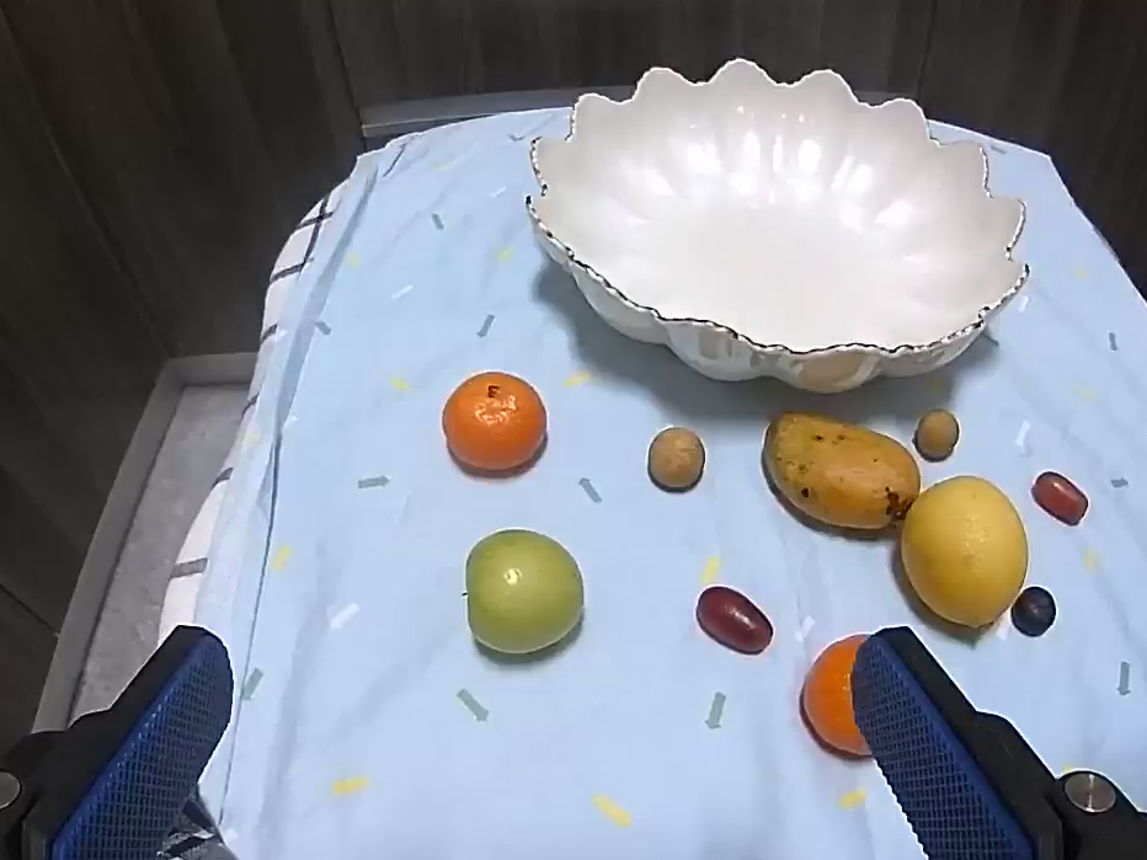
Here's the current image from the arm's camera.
The lemon is fixed in place; which horizontal direction should the round green apple be shifted to reach it? Answer: Right
To place the small dark red oval fruit seen at (724, 612) at the round green apple, which direction across the image would it travel, left or right? Answer: Left
Does the round orange tangerine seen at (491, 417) appear to the left or to the right of the lemon in the frame? Answer: Left
Vertically in the frame, which direction is the round orange tangerine from the round green apple: down or up? Answer: Up
Does the round green apple span less than 3 in in width? Answer yes or no. Answer: Yes
As the frame is displayed, does the round orange tangerine sit down or up from the small dark red oval fruit seen at (724, 612)? Answer: Up
Is the 0.74 in opening of the gripper wide enough for the round orange tangerine? Answer yes or no. Answer: No
